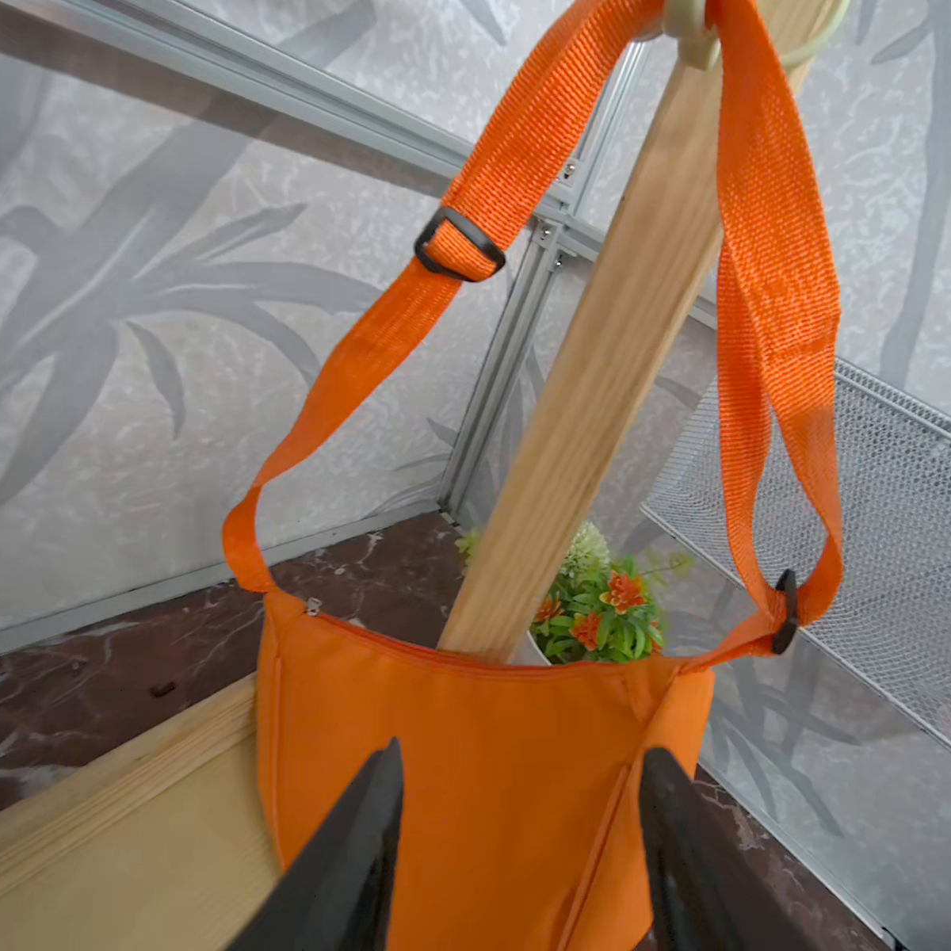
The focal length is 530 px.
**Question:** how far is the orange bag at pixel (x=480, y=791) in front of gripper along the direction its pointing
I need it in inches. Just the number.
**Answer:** 4.4

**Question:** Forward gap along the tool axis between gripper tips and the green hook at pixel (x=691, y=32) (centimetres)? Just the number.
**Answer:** 13.6

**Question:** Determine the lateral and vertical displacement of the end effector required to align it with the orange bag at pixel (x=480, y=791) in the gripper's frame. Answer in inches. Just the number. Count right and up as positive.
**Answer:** -0.8, -6.7

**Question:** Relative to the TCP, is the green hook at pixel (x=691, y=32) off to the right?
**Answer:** yes

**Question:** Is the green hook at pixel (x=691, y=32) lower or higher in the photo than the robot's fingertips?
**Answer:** higher

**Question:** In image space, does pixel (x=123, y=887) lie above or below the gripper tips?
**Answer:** below

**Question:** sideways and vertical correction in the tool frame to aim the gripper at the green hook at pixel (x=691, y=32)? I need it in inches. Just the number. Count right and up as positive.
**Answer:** 2.0, 5.0

